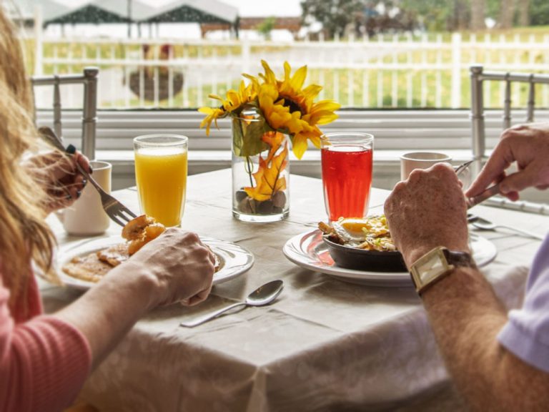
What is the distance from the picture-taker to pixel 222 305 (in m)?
0.99

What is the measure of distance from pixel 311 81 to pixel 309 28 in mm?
260

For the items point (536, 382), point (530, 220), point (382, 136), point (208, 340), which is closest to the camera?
point (536, 382)

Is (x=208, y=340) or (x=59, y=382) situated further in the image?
(x=208, y=340)

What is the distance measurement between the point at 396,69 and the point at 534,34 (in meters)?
0.64

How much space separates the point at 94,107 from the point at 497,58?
220cm

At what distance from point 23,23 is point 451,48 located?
3106mm

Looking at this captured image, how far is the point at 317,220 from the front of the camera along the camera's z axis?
4.73 ft

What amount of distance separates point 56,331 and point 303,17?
309 centimetres

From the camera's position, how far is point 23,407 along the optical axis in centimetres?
70

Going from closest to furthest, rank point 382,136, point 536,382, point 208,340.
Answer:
point 536,382 < point 208,340 < point 382,136

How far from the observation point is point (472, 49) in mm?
3666

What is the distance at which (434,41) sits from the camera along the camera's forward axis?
3672 millimetres

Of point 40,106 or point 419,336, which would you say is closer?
point 419,336

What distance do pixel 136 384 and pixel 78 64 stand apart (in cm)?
290

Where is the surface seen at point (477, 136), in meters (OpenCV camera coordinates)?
(0.58, -0.20, 2.21)

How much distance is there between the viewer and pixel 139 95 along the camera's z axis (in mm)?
3631

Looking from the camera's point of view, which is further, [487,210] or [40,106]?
[40,106]

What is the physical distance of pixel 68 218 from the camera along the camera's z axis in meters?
1.33

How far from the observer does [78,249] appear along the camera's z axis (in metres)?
1.19

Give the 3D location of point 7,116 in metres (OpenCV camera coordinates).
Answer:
(-0.26, -0.09, 0.75)

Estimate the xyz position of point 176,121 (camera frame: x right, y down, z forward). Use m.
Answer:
(-0.40, -0.35, 3.20)

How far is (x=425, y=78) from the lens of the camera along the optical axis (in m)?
3.71
